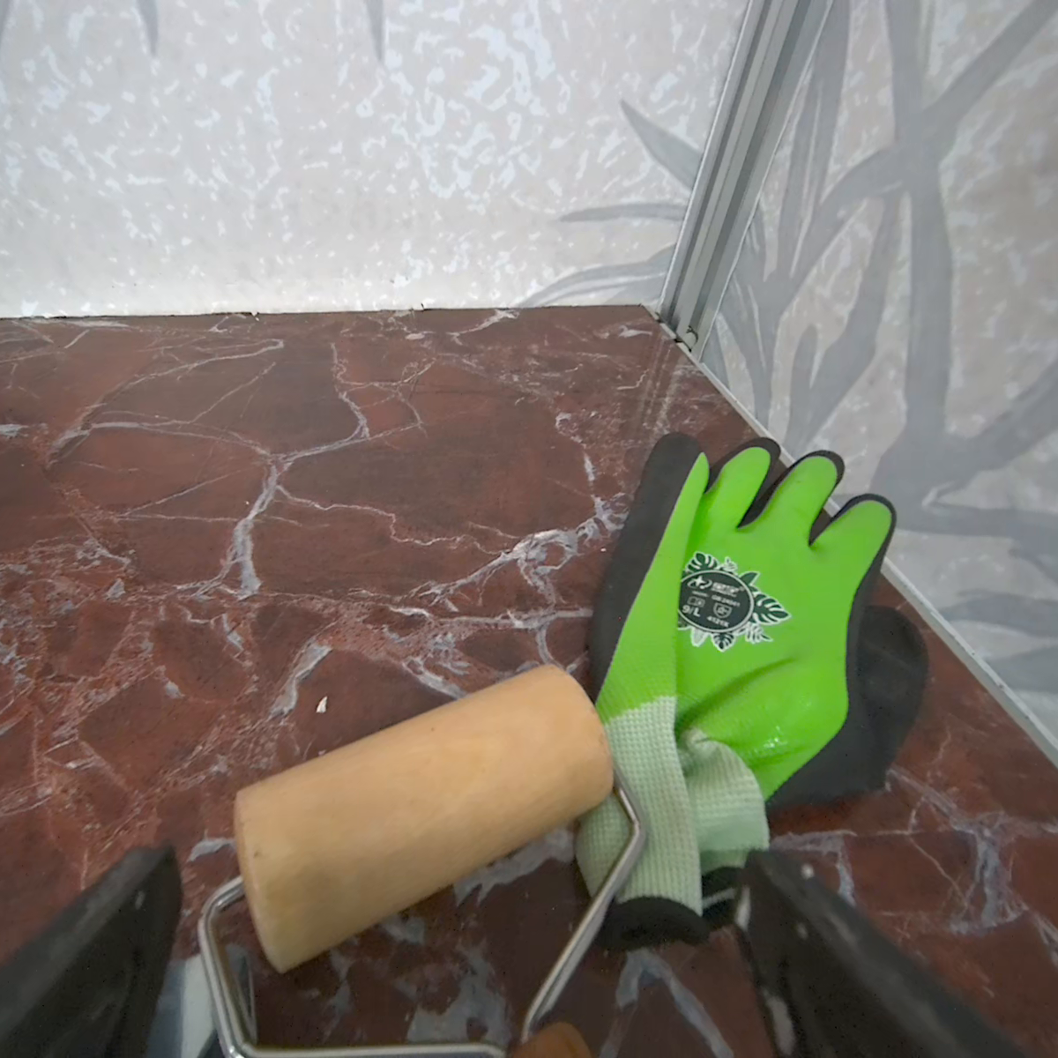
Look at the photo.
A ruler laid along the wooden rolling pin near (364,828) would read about 94 mm.
